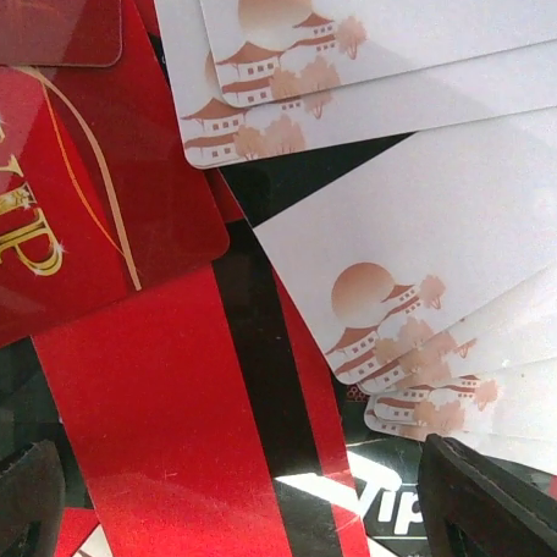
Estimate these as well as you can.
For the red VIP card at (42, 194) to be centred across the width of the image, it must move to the right.
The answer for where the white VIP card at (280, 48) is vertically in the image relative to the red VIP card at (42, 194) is up.
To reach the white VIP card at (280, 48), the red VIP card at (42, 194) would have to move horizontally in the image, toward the right.
